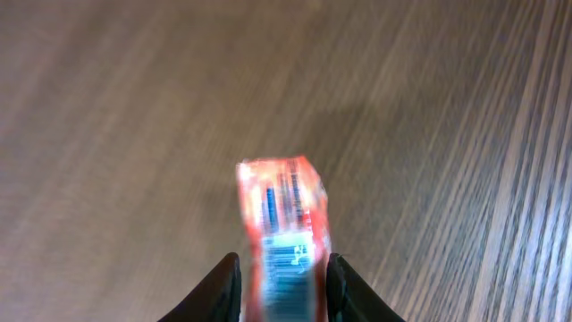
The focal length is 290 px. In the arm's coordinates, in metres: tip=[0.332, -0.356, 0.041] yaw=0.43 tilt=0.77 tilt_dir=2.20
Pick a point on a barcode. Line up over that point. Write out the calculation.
Barcode: at (289, 295)
Going straight down, the gripper lands at: (282, 266)
Gap right in the picture ≈ 0.004 m
Gap up in the picture ≈ -0.007 m
Picture right, in the arm's axes = (cos(yaw), sin(yaw)) = (cos(0.43), sin(0.43)) = (0.909, 0.417)
Picture up, in the arm's axes = (-sin(yaw), cos(yaw)) = (-0.417, 0.909)
Move = gap right × picture right + gap up × picture up = 0.004 × (0.909, 0.417) + (-0.007) × (-0.417, 0.909) = (0.007, -0.005) m
Target = tip + move = (0.332, -0.356) + (0.007, -0.005) = (0.339, -0.361) m
Distance to move = √(0.007² + (-0.005)²) = 0.009 m
Lined up already (within 0.02 m)? 0.009 < 0.02, so yes
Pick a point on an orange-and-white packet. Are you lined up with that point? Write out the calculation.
Orange-and-white packet: at (281, 189)
Going straight down, the gripper lands at: (282, 266)
Gap right in the picture ≈ 0.002 m
Gap up in the picture ≈ 0.023 m
Picture right, in the arm's axes = (cos(yaw), sin(yaw)) = (cos(0.43), sin(0.43)) = (0.909, 0.417)
Picture up, in the arm's axes = (-sin(yaw), cos(yaw)) = (-0.417, 0.909)
Move = gap right × picture right + gap up × picture up = 0.002 × (0.909, 0.417) + 0.023 × (-0.417, 0.909) = (-0.008, 0.022) m
Target = tip + move = (0.332, -0.356) + (-0.008, 0.022) = (0.324, -0.334) m
Distance to move = √((-0.008)² + 0.022²) = 0.023 m
Lined up (within 0.02 m)? 0.023 ≥ 0.02, so no
